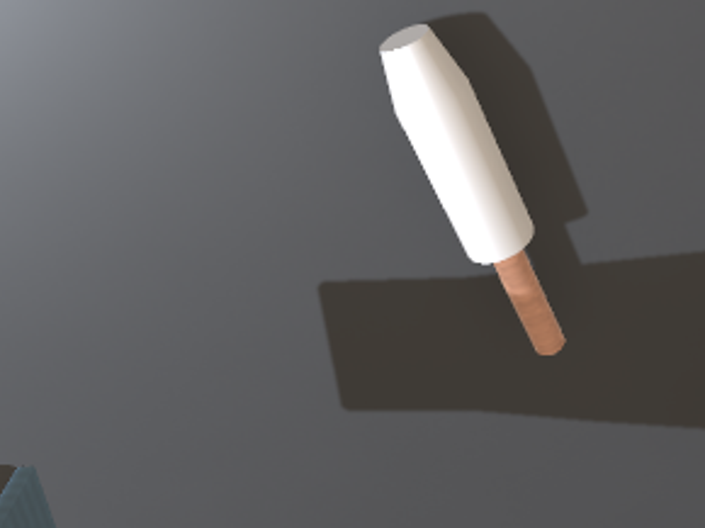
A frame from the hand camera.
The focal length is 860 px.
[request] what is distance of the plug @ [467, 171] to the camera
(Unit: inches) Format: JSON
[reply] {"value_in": 3.6}
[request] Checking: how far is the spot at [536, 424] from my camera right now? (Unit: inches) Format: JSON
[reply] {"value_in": 4.8}
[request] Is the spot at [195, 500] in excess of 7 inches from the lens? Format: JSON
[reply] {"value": false}
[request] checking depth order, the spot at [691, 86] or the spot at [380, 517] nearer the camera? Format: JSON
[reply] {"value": "spot at [691, 86]"}
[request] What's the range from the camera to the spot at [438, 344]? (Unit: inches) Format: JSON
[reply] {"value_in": 4.6}
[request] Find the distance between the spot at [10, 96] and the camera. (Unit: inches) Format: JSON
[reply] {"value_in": 3.9}
